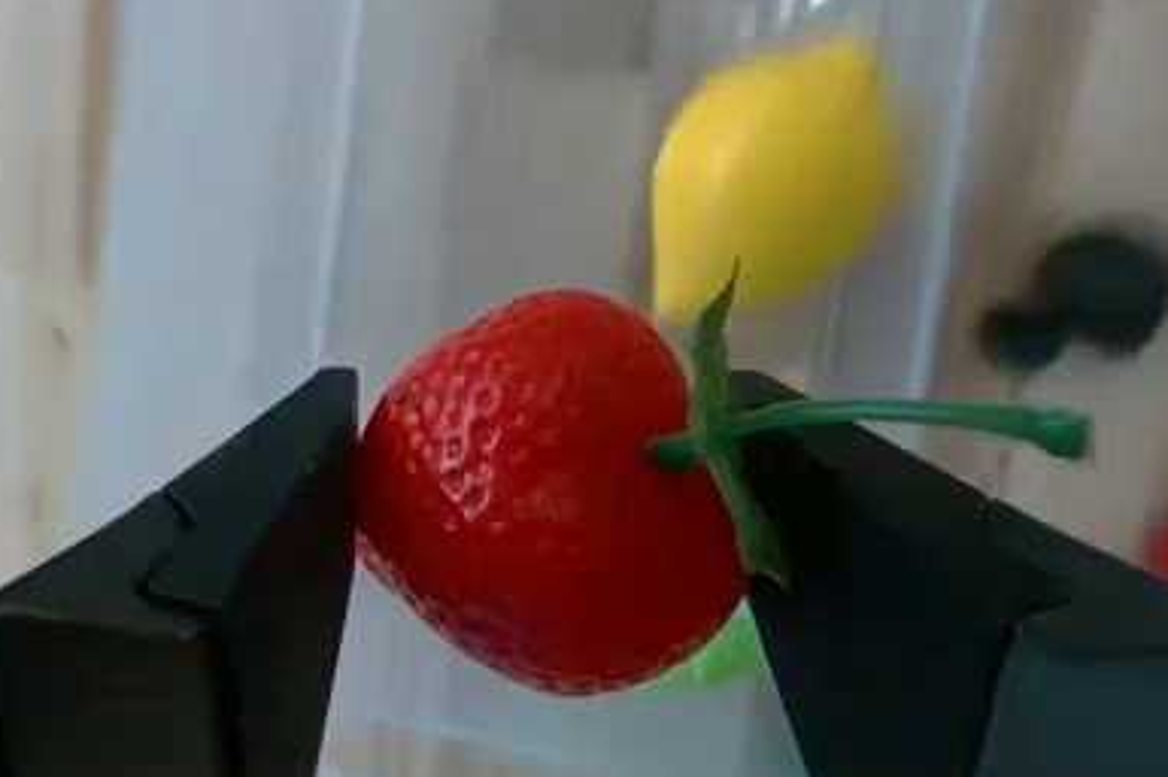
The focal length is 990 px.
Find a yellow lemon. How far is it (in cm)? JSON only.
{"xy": [778, 168], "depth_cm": 17.8}
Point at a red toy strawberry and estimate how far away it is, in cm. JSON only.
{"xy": [562, 544], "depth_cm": 8.6}
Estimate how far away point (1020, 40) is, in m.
0.21
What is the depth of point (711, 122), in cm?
18.6
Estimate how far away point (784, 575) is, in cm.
8.8
